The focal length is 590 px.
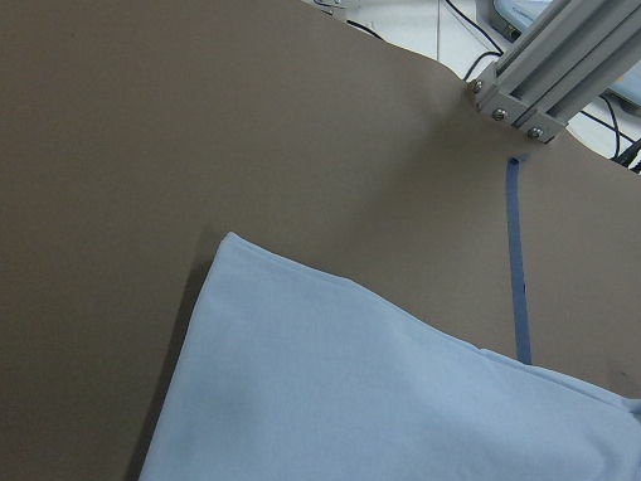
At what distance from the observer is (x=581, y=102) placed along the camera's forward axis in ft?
1.29

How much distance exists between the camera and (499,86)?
1.288ft

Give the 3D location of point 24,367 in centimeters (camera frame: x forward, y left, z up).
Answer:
(21.4, 10.6, -4.5)

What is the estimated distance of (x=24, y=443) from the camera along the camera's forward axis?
0.665 feet

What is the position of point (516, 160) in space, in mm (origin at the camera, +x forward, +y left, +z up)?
(409, -139, 57)

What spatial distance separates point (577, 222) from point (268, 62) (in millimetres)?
238

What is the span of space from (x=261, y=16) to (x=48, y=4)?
0.12 m

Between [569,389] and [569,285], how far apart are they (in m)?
0.07

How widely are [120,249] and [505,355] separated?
206 millimetres

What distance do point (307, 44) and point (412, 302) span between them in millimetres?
179

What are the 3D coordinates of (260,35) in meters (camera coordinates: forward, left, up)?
(0.356, 0.037, 0.124)

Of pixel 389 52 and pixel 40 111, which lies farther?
pixel 389 52

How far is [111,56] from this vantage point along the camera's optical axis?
11.81 inches

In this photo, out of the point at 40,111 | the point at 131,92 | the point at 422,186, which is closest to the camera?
the point at 40,111

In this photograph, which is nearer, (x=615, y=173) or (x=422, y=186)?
(x=422, y=186)

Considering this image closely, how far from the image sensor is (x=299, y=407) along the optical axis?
9.86 inches

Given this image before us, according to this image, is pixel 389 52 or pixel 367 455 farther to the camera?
pixel 389 52

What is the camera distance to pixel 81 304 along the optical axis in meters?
0.23

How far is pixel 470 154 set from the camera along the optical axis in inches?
15.35

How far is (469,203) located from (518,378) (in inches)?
4.42

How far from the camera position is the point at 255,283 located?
0.888 feet

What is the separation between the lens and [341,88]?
0.37m

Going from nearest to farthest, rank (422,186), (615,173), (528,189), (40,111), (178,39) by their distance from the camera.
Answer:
(40,111), (178,39), (422,186), (528,189), (615,173)
